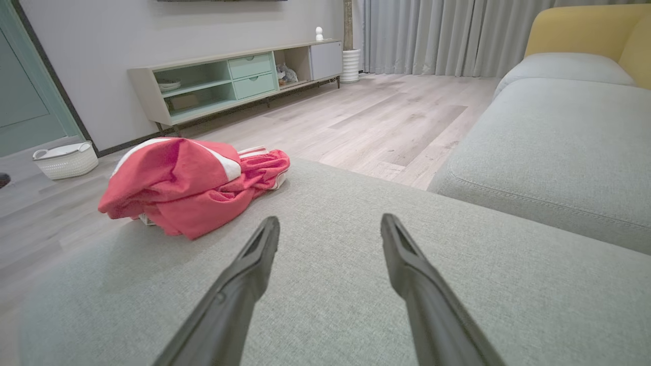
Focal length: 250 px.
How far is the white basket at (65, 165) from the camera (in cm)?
160.3
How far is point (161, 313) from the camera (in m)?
0.252
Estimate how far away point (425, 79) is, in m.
3.125
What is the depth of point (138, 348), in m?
0.226
